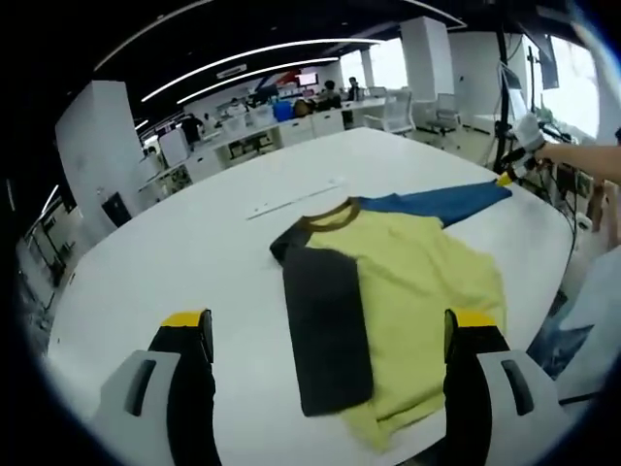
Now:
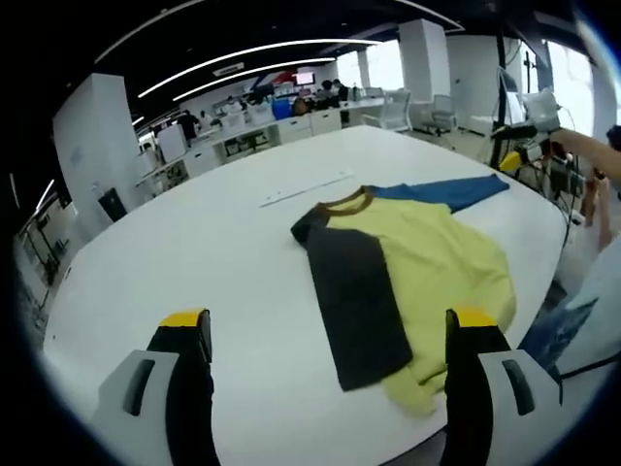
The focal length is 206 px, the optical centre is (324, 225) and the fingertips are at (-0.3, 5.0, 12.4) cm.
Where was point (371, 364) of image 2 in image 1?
[332, 394]
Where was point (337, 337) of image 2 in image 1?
[303, 361]
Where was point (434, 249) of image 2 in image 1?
[418, 271]
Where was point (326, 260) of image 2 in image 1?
[300, 282]
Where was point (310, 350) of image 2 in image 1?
[277, 375]
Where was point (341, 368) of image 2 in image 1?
[305, 393]
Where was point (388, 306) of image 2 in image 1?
[358, 335]
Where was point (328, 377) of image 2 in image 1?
[292, 400]
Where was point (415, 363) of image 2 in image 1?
[378, 399]
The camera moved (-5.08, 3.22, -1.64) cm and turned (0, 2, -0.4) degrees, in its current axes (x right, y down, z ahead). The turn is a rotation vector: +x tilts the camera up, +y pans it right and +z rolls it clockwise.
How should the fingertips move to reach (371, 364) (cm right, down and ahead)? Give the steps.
In image 1: (332, 394)
Lens distortion: too large to triangulate
Estimated depth ~ 18.6 cm
Right of the camera ~ 5.1 cm
Down from the camera ~ 15.5 cm
From the fingertips = (right, down, depth) - fingertips = (5.1, 15.5, 18.6) - (-0.3, 5.0, 12.4) = (5.4, 10.5, 6.2) cm
Would closing now pinch that exact spot? no
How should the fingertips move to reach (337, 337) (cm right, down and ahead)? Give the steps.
In image 1: (303, 361)
Lens distortion: too large to triangulate
Estimated depth ~ 22.7 cm
Right of the camera ~ 1.5 cm
Down from the camera ~ 13.8 cm
From the fingertips = (right, down, depth) - fingertips = (1.5, 13.8, 22.7) - (-0.3, 5.0, 12.4) = (1.8, 8.8, 10.3) cm
Would closing now pinch that exact spot? no
